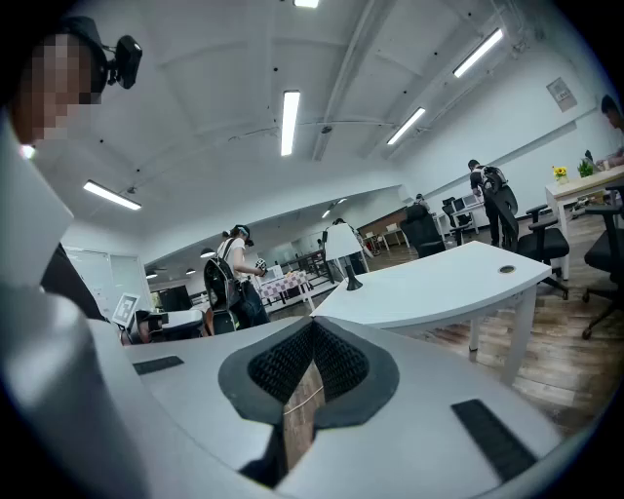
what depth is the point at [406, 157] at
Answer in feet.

About 12.1 ft

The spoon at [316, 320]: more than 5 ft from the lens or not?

I can't spot any spoon.

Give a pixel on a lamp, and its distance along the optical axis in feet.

[343, 250], 2.5 ft

